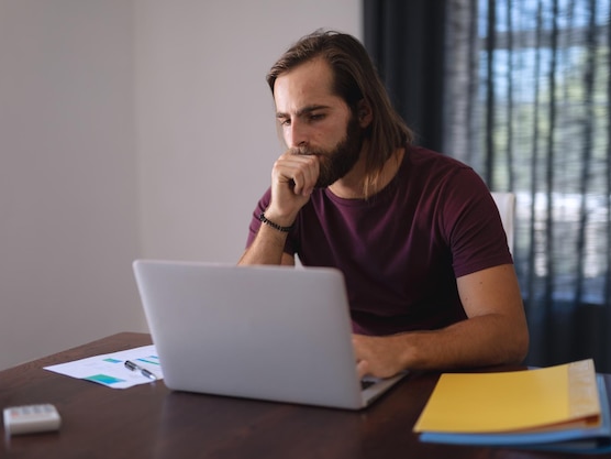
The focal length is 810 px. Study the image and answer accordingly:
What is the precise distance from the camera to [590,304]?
2.87 m

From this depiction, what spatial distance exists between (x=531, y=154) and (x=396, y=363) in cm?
183

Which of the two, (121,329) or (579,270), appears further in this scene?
(121,329)

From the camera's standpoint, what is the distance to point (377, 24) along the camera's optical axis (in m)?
3.11

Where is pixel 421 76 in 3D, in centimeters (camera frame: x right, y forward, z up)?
(43, 305, 57)

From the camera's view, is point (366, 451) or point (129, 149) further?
point (129, 149)

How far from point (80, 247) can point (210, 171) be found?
0.65 metres

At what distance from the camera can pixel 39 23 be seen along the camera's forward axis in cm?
319

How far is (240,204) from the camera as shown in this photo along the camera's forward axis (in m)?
3.57

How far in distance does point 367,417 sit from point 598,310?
1.95 meters

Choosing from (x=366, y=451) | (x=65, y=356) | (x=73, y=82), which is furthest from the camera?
(x=73, y=82)

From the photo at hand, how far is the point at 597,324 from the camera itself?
2854 millimetres

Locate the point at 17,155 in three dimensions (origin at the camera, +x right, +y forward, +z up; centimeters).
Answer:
(-110, 311, 28)

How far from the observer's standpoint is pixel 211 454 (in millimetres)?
1025

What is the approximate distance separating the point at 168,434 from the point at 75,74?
8.42 ft

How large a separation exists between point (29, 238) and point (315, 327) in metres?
2.32

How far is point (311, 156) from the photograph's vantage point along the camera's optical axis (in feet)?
6.02

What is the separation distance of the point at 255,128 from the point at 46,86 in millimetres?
867

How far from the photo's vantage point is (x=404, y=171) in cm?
185

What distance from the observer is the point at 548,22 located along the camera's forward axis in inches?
112

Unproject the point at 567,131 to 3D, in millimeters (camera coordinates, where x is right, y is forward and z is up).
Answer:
(918, 2861, 343)

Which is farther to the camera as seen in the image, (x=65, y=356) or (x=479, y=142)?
(x=479, y=142)

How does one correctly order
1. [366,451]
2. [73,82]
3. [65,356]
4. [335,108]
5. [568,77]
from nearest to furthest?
[366,451], [65,356], [335,108], [568,77], [73,82]
